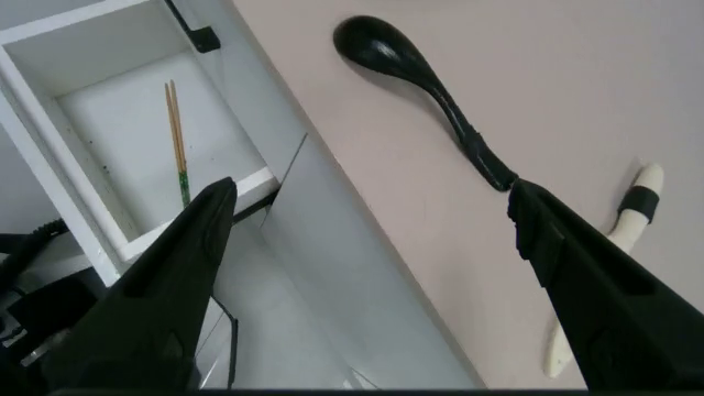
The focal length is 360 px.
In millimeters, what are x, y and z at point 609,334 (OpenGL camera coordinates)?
(56, -29, -75)

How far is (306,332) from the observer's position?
939 mm

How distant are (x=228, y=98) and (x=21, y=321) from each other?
584mm

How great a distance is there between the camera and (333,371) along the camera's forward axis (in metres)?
0.939

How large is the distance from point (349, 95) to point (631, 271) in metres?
0.194

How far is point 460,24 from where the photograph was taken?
0.285m

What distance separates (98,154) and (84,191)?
0.168 metres

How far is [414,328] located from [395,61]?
21.8 cm

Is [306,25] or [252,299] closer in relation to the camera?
[306,25]

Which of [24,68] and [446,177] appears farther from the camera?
[24,68]

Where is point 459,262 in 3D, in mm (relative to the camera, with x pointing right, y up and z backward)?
(76, -42, -240)

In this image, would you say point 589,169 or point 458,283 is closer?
point 458,283

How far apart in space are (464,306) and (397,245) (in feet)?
0.202

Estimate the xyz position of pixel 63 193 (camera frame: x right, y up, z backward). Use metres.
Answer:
(-0.317, 0.008, -0.398)

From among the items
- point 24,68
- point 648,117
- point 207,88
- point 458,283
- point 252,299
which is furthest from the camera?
point 252,299

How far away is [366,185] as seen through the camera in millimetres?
231

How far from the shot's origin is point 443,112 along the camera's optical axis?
26.1 centimetres

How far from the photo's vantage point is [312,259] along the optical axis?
0.521 m

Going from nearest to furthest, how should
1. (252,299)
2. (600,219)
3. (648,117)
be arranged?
(600,219) < (648,117) < (252,299)

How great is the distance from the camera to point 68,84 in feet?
1.814

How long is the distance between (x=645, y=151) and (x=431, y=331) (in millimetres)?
263

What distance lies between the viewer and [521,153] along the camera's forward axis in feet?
0.908

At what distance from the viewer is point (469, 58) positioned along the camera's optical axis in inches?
11.04
